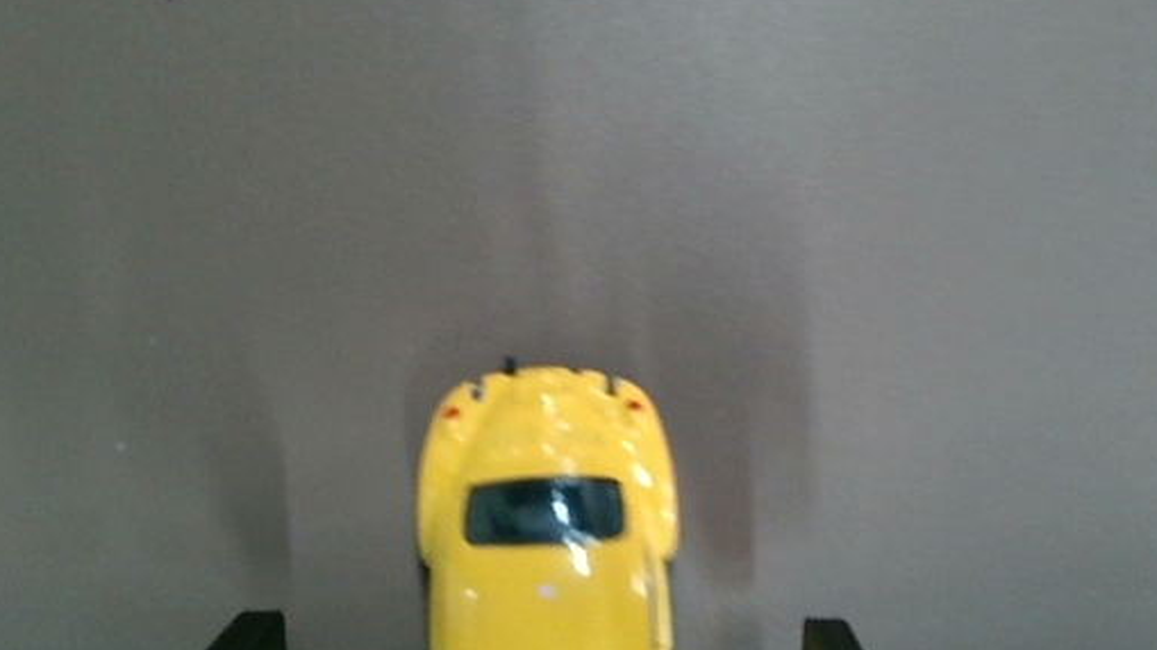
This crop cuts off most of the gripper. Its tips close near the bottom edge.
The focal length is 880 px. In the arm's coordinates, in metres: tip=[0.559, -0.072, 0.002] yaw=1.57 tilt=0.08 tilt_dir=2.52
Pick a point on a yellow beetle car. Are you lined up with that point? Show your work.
Yellow beetle car: at (546, 473)
Going straight down, the gripper lands at: (552, 637)
Error right in the picture ≈ 0.000 m
Error up in the picture ≈ 0.036 m
Picture right, in the arm's axes = (cos(yaw), sin(yaw)) = (cos(1.57), sin(1.57)) = (0.001, 1.000)
Picture up, in the arm's axes = (-sin(yaw), cos(yaw)) = (-1.000, 0.001)
Move = error right × picture right + error up × picture up = 0.000 × (0.001, 1.000) + 0.036 × (-1.000, 0.001) = (-0.036, 0.000) m
New position = tip + move = (0.559, -0.072) + (-0.036, 0.000) = (0.523, -0.072) m
Distance to move = √((-0.036)² + 0.000²) = 0.036 m
Lined up (within 0.02 m)? 0.036 ≥ 0.02, so no
